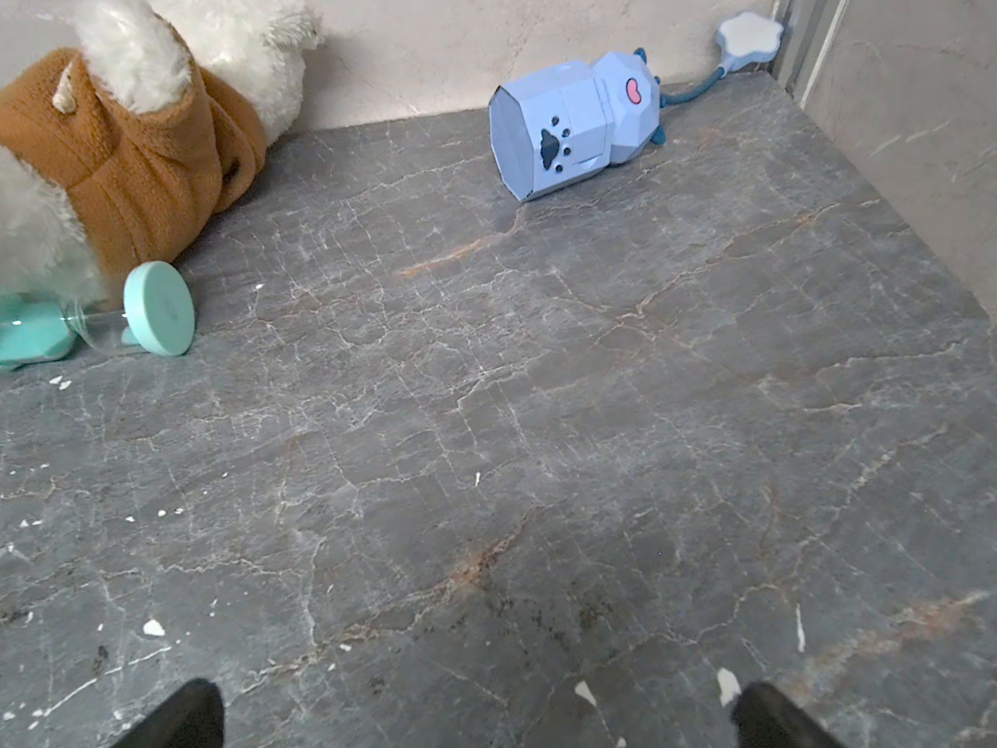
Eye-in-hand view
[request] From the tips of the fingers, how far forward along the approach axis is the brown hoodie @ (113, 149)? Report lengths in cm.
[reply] 21.5 centimetres
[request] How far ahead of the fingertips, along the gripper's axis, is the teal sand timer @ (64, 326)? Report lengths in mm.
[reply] 193 millimetres
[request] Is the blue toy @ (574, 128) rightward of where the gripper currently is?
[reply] Yes
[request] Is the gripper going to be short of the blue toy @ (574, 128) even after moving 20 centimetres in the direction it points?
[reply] Yes
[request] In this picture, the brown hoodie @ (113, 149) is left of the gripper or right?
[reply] Left
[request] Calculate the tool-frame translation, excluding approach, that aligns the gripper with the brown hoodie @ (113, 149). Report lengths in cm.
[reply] Left by 17.2 centimetres, up by 7.8 centimetres
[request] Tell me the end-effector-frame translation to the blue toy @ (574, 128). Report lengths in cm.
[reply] Right by 5.5 centimetres, up by 8.6 centimetres, forward by 26.3 centimetres
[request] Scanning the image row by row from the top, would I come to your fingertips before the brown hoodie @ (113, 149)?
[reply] No
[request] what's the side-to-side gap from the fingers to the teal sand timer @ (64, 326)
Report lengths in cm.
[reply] Left by 20.7 centimetres
